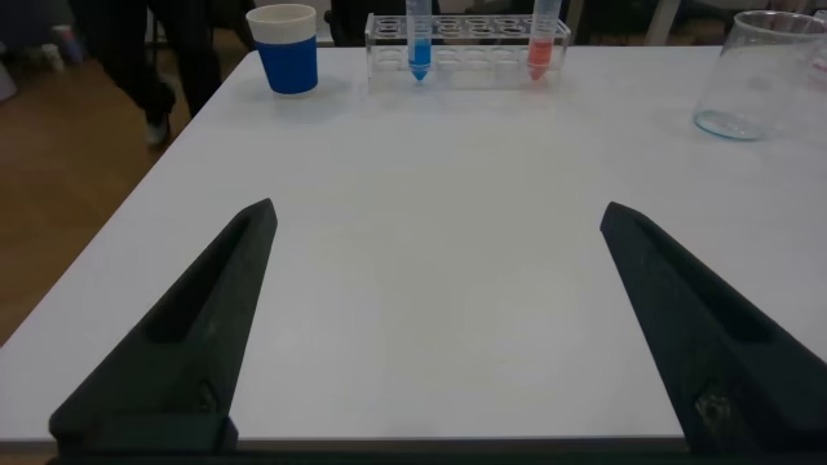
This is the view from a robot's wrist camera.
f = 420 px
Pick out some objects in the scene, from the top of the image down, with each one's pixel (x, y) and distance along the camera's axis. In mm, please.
1. tube with red liquid: [547, 26]; 476 mm
2. blue and white cup: [283, 34]; 449 mm
3. clear test tube rack: [489, 52]; 600 mm
4. clear glass beaker: [765, 54]; 373 mm
5. tube with blue liquid: [419, 74]; 517 mm

